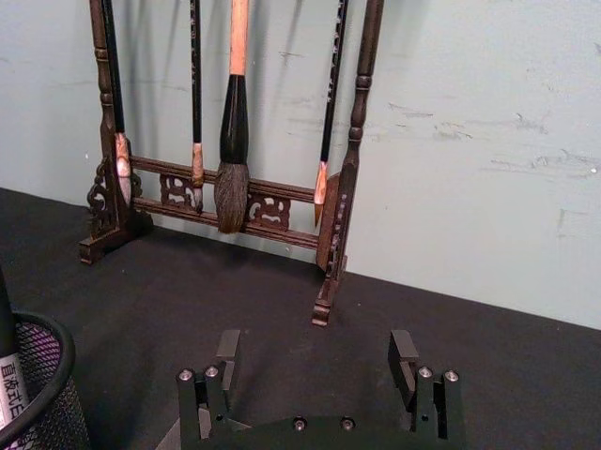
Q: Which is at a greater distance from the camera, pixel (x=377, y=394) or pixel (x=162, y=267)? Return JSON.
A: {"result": "pixel (x=162, y=267)"}
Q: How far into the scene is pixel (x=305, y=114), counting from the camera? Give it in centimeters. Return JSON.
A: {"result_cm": 36.7}
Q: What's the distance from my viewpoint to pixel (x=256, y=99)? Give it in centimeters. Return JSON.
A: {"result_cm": 37.6}
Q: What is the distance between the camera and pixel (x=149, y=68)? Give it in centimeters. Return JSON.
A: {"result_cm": 40.4}
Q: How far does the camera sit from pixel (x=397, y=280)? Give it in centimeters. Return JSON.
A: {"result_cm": 39.9}
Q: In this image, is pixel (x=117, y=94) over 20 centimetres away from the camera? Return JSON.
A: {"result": true}
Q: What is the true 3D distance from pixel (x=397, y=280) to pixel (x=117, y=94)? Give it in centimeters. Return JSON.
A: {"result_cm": 33.8}
